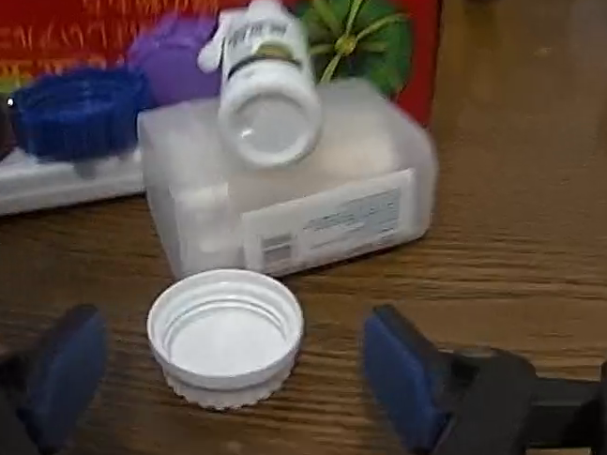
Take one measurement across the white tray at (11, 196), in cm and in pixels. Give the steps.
Actual size ≈ 2.3 cm
Opposite edges: (15, 151), (27, 213)
Size in the image = √((27 − 15)² + (213 − 151)²) = 63 px
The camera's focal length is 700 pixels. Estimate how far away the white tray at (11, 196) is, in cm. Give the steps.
Depth = focal length × actual size / size in the image = 700 × 2.3 / 63 = 25.6 cm
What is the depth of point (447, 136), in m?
0.293
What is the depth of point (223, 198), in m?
0.199
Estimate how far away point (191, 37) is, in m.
0.273
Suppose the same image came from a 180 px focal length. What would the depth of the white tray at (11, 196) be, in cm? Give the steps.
Depth = focal length × actual size / size in the image = 180 × 2.3 / 63 = 6.6 cm
